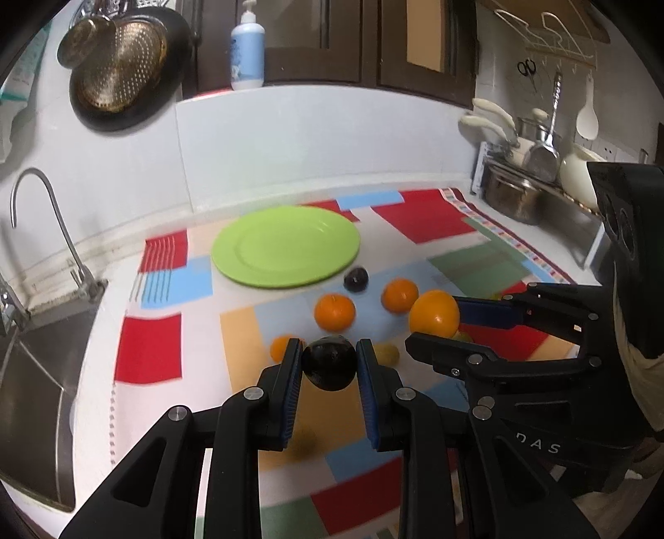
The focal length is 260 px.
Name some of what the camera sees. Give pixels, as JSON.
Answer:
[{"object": "small orange", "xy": [280, 347]}]

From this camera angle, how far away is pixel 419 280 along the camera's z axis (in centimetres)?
32.5

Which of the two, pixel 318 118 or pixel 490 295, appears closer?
pixel 490 295

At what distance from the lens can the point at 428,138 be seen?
49.7 centimetres

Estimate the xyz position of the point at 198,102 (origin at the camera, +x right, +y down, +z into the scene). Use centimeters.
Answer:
(-20.8, -28.6, 29.4)

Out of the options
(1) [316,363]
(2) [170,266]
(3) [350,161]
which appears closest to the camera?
(1) [316,363]

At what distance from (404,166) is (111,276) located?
644 millimetres

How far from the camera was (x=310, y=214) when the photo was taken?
43.3cm

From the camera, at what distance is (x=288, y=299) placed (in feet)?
0.962

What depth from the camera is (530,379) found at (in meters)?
0.076

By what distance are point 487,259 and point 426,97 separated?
44.6cm

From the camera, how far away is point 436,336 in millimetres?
128

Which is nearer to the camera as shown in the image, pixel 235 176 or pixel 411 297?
pixel 411 297

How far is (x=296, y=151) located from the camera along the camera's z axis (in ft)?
1.380

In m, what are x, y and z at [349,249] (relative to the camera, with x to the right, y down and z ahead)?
(0.028, -0.044, 0.348)

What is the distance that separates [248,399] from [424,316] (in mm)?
108

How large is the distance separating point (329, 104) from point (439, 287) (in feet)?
1.198

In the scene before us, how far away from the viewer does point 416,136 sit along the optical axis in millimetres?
485
